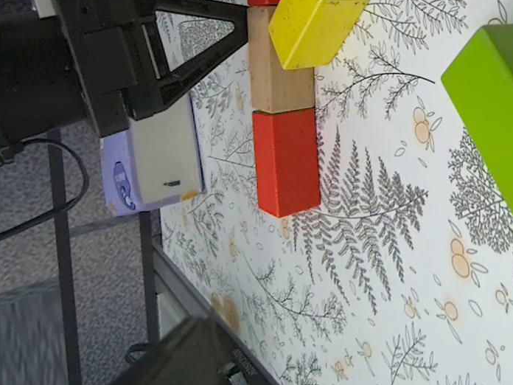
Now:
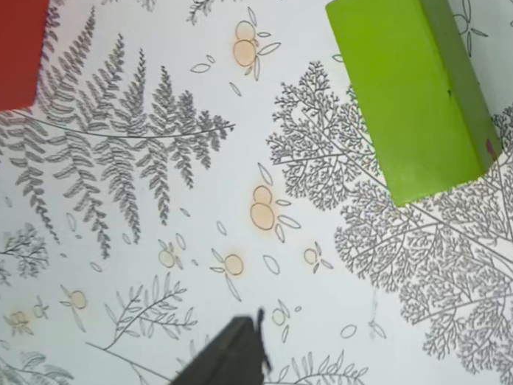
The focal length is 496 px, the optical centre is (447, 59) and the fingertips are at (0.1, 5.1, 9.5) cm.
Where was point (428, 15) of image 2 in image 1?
[508, 61]
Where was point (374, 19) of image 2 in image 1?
[472, 77]
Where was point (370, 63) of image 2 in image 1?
[478, 114]
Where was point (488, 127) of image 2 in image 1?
out of view
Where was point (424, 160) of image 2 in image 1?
out of view
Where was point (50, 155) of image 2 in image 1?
[334, 239]
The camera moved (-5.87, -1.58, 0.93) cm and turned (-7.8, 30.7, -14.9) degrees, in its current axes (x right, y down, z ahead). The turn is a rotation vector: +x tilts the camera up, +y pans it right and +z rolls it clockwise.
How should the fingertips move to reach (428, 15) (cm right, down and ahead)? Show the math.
Match in image 1: (508, 61)
Lens distortion: small
Without the rotation = (508, 61) rotated by (7.8, -30.7, 14.9) degrees = (238, -31)
Disparity in x = 238 - 428 = -190 px
Pixels from centre = 238 - 447 = -209 px
Depth = (focal length * move right - pixels from centre * move ahead) / disparity = (496 * (-5.87) - (-209) * 0.93) / (-190) = (-2911.52 - (-194.37)) / (-190) = -2717.15 / (-190) = 14.3 cm
Right of the camera = (x - centre x) * depth / focal length = (428 - 447) * 14.3 / 496 = -0.5 cm
Down from the camera = (y - centre y) * depth / focal length = (15 - 59) * 14.3 / 496 = -1.3 cm
From the fingertips = (right, down, depth) - fingertips = (-0.5, -1.3, 14.3) - (0.1, 5.1, 9.5) = (-0.6, -6.4, 4.8) cm
Between the fingers? no
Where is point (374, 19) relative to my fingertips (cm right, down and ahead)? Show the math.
Match in image 1: (472, 77)
Lens distortion: small
Without the rotation = (472, 77) rotated by (7.8, -30.7, 14.9) degrees = (191, -26)
Disparity in x = 191 - 374 = -183 px
Pixels from centre = 191 - 447 = -256 px
Depth = (focal length * move right - pixels from centre * move ahead) / disparity = (496 * (-5.87) - (-256) * 0.93) / (-183) = (-2911.52 - (-238.08)) / (-183) = -2673.44 / (-183) = 14.6 cm
Right of the camera = (x - centre x) * depth / focal length = (374 - 447) * 14.6 / 496 = -2.1 cm
Down from the camera = (y - centre y) * depth / focal length = (19 - 59) * 14.6 / 496 = -1.2 cm
From the fingertips = (right, down, depth) - fingertips = (-2.1, -1.2, 14.6) - (0.1, 5.1, 9.5) = (-2.2, -6.3, 5.1) cm
Between the fingers? no
